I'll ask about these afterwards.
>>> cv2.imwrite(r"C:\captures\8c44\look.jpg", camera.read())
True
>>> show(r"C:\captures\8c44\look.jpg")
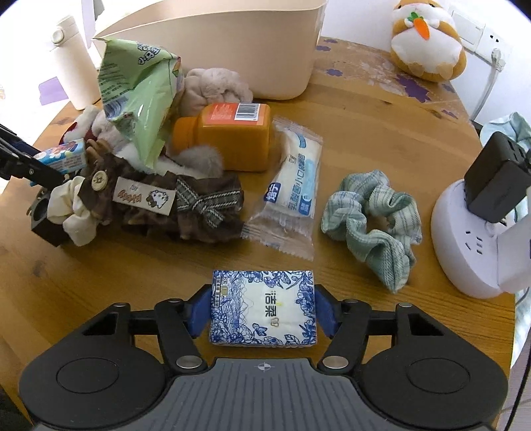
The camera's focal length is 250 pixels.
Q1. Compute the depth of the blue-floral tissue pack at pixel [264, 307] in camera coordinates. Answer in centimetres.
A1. It's 12.1 centimetres away.

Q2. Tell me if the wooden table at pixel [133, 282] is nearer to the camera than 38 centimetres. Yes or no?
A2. yes

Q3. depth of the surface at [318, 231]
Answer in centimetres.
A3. Maybe 18.7 centimetres.

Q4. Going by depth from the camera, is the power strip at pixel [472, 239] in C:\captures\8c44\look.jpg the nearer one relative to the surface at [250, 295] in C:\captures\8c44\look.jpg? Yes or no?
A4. no

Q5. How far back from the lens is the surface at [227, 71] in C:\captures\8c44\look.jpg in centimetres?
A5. The depth is 19.4 centimetres.

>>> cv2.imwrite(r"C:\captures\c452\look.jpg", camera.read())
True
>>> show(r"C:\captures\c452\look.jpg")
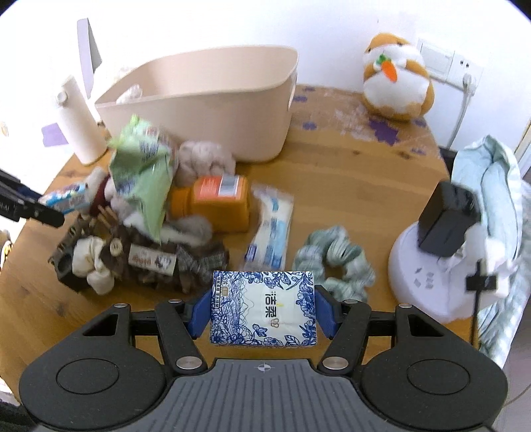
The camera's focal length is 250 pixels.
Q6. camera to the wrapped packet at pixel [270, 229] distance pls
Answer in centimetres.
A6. 24.4 centimetres or so.

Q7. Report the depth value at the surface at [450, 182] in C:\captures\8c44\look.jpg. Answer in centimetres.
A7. Close to 21.0 centimetres.

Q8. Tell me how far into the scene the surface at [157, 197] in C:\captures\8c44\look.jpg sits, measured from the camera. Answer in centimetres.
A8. Around 15.3 centimetres.

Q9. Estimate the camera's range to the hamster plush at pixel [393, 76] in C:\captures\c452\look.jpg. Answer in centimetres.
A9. I'd estimate 31.2 centimetres.

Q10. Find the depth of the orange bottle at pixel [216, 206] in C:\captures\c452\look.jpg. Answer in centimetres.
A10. Roughly 23.3 centimetres from the viewpoint.

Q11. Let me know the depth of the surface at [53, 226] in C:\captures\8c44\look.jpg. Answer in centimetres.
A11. It's roughly 15.7 centimetres from the lens.

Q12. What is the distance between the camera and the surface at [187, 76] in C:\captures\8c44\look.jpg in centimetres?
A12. That's 18.9 centimetres.

